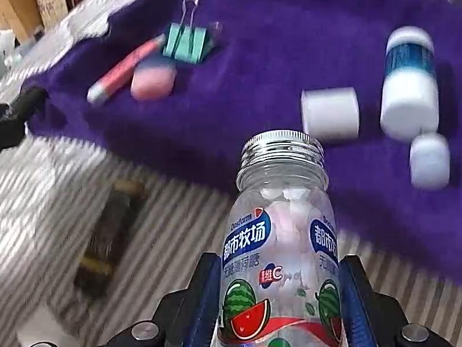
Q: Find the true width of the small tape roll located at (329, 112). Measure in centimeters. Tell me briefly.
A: The estimated width of the small tape roll located at (329, 112) is 3.3 centimeters.
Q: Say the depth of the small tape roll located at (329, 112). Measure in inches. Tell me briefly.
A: In camera coordinates, the small tape roll located at (329, 112) has a depth of 7.9 inches.
